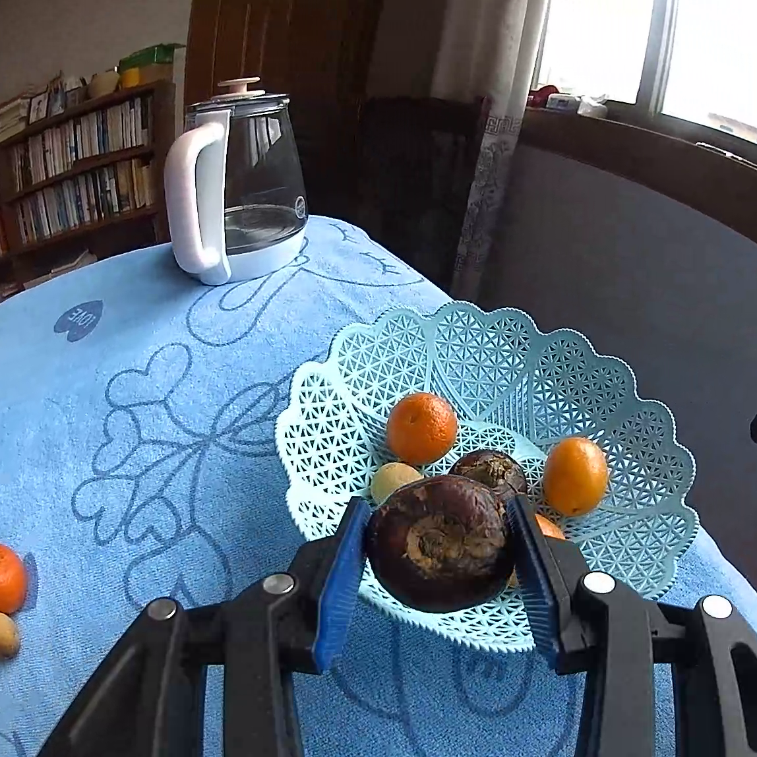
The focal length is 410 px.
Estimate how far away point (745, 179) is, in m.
0.42
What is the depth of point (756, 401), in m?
0.50
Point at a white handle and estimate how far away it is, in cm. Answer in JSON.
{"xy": [195, 167], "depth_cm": 25.5}
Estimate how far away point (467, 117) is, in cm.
84.0
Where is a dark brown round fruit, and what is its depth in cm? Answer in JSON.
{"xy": [436, 543], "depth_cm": 9.8}
